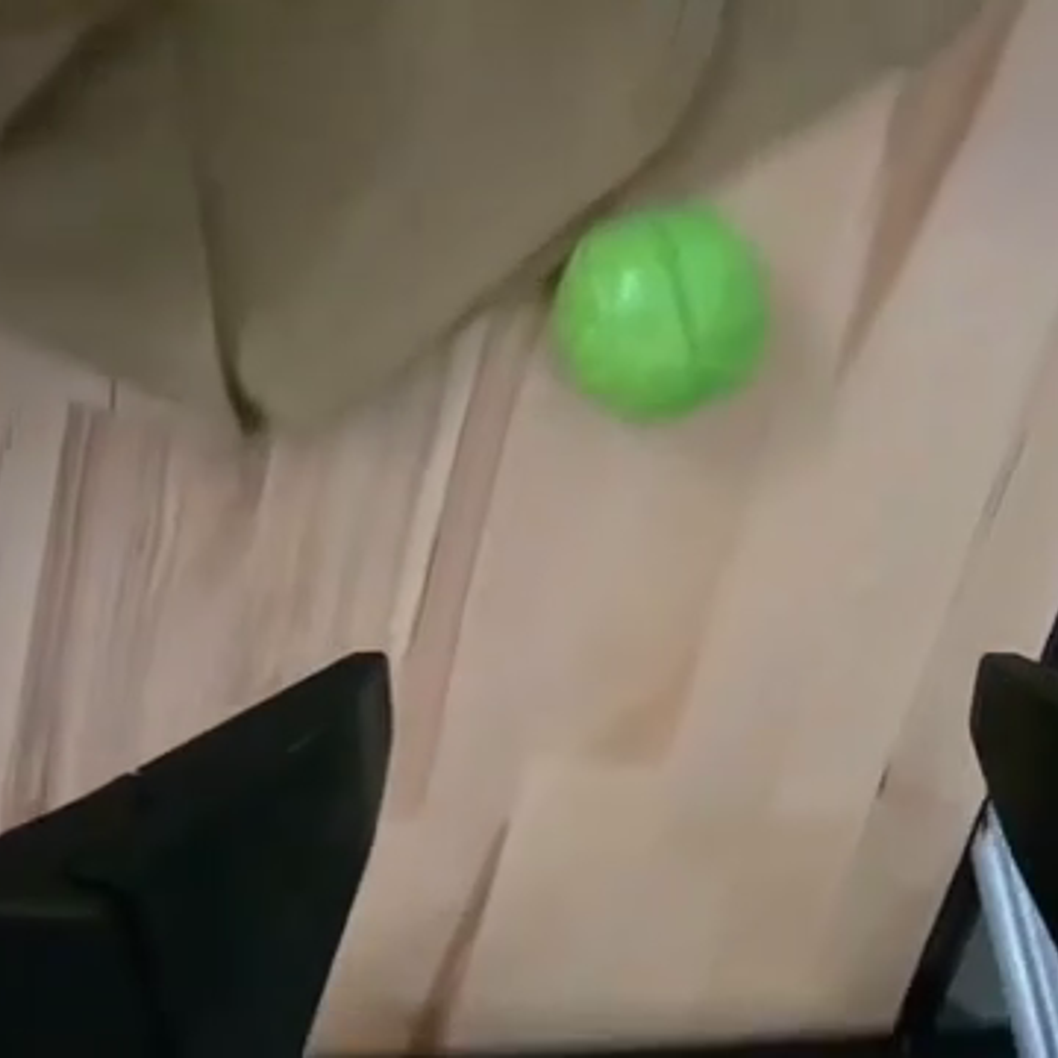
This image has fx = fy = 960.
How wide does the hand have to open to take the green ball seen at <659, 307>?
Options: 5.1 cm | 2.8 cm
5.1 cm
